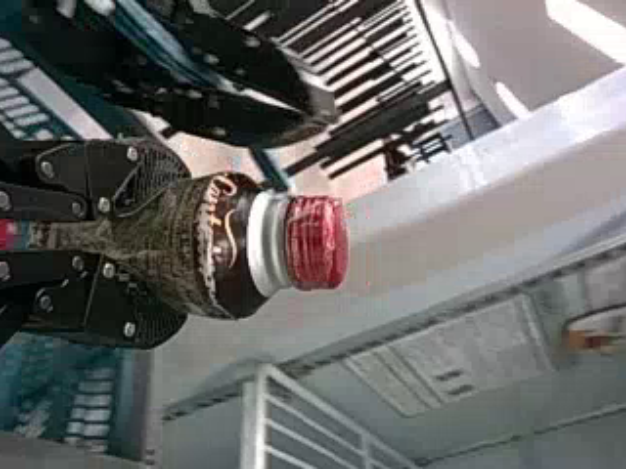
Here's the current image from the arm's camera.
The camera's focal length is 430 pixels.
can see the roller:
NO
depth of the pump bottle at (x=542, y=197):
not in the image
dark bottle pixel:
(x=223, y=245)
